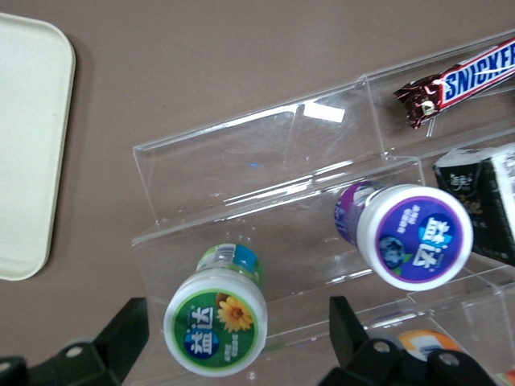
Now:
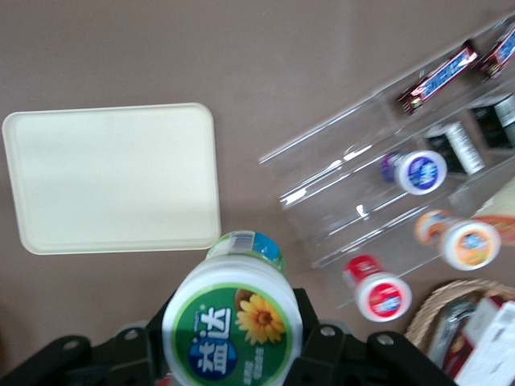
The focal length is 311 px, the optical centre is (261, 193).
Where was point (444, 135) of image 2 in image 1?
[482, 165]
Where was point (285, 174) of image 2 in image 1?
[182, 183]
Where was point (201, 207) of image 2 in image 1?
[27, 207]
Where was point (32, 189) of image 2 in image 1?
out of view
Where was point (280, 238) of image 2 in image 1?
[152, 289]
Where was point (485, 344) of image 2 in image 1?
out of view
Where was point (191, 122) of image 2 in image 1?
[40, 56]
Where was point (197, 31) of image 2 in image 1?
out of view
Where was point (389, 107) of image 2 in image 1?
[381, 110]
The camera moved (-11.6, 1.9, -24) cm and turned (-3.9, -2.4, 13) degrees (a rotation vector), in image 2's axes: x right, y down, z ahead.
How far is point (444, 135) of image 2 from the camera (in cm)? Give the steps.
Same point in image 1: (482, 165)
Lens distortion: small
With the camera's turn undone = (482, 165) rotated by (3.9, 2.4, -13) degrees = (490, 89)
Parallax in x = 490 - 444 = 46 px
Pixels from centre = 490 - 261 = 229 px
Depth = (focal length * move right - pixels from centre * move ahead) / parallax = (311 * (-11.6) - 229 * (-24)) / 46 = (-3607.6 - (-5496)) / 46 = 1888.4 / 46 = 41.1 cm
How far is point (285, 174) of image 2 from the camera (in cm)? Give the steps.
Same point in image 1: (182, 183)
Lens distortion: small
With the camera's turn undone = (182, 183) rotated by (3.9, 2.4, -13) degrees = (193, 179)
Parallax in x = 193 - 285 = -92 px
Pixels from centre = 193 - 261 = -68 px
Depth = (focal length * move right - pixels from centre * move ahead) / parallax = (311 * (-11.6) - (-68) * (-24)) / (-92) = (-3607.6 - 1632) / (-92) = -5239.6 / (-92) = 57.0 cm
